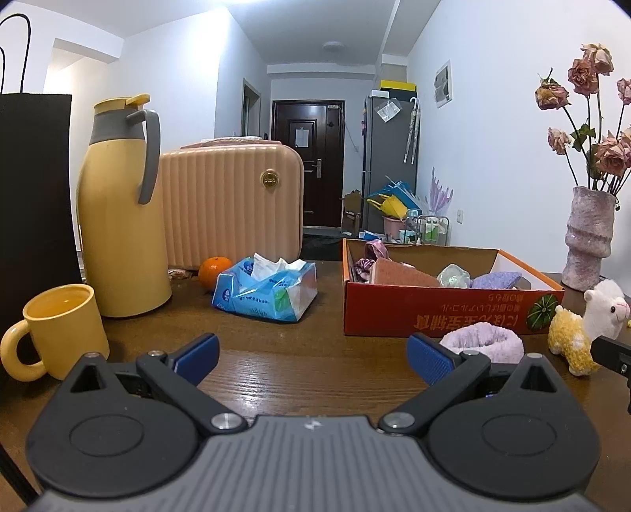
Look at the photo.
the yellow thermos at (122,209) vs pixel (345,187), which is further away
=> The farther one is pixel (345,187).
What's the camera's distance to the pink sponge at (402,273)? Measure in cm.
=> 37.8 cm.
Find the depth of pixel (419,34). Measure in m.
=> 2.290 m from the camera.
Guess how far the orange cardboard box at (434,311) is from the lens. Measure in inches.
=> Estimated at 13.0 in.
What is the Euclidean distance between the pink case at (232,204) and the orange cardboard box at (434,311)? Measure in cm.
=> Roughly 35.9 cm.
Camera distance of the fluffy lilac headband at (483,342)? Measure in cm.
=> About 25.2 cm from the camera.
